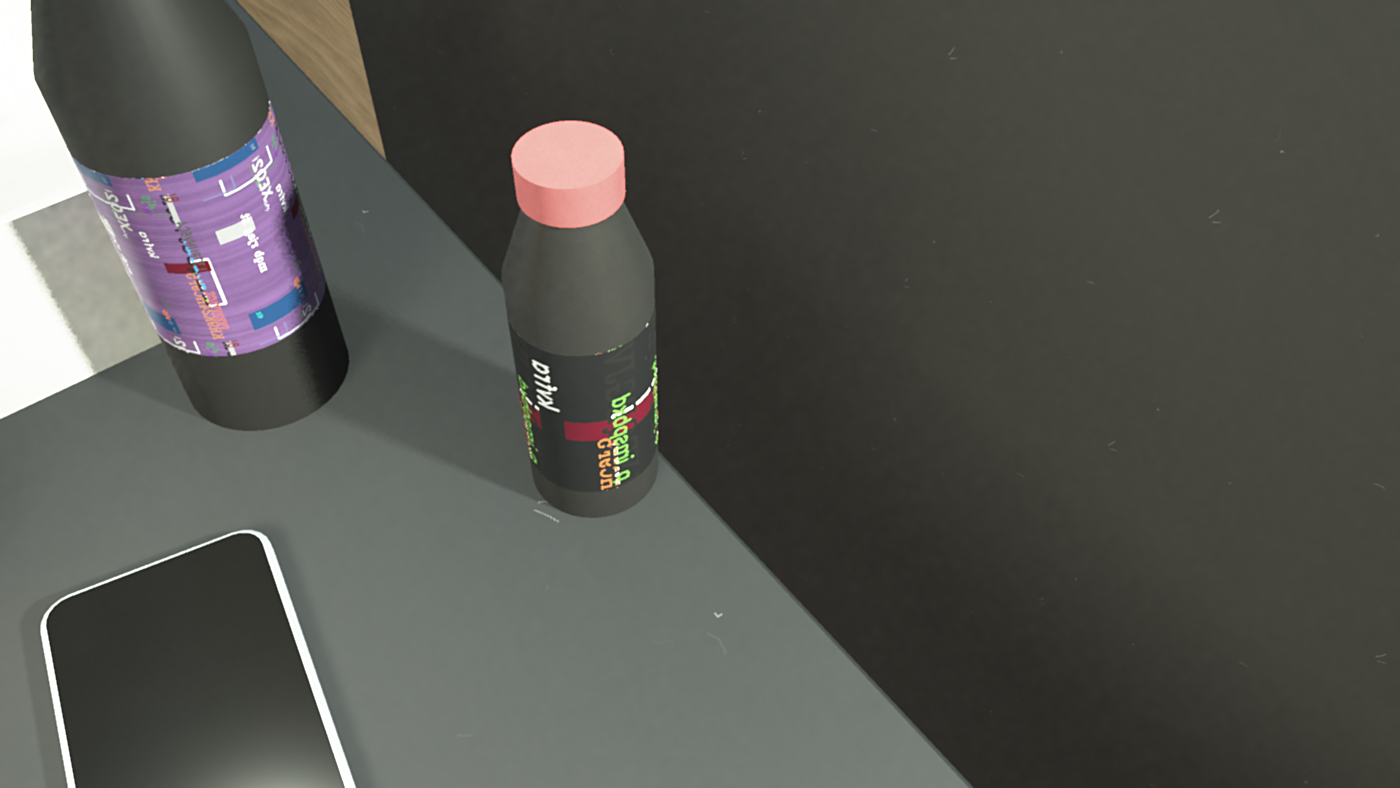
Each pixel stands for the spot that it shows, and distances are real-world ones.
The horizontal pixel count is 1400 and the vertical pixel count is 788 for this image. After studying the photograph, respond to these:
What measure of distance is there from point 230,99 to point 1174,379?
0.449 m

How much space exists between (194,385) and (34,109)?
0.769 ft

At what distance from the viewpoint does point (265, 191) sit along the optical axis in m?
0.359

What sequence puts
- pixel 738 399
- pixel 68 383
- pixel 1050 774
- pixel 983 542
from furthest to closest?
1. pixel 738 399
2. pixel 1050 774
3. pixel 983 542
4. pixel 68 383

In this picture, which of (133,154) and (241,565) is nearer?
(133,154)

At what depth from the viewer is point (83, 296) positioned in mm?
415

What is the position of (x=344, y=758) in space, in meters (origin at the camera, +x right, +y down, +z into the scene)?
(-0.103, 0.105, 0.332)

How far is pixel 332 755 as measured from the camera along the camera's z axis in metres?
0.330

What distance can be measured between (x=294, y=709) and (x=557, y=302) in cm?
14.4

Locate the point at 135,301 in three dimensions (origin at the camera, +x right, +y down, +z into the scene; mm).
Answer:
(-212, -35, 430)

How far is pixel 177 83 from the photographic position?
0.318 meters

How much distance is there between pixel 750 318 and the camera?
89.6cm

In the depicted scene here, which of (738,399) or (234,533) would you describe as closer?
(234,533)

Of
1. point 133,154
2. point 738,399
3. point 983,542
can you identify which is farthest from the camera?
point 738,399

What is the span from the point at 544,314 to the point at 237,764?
0.511ft

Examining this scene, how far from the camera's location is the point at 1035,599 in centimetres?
75.6

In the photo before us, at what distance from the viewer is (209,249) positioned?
356 millimetres

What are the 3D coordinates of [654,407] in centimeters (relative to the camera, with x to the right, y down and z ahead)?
(-1.5, 0.4, 37.8)

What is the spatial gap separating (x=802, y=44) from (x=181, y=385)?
1.368ft

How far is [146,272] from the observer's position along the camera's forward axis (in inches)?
14.32

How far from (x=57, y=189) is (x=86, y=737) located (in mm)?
277

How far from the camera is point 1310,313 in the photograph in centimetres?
49.1
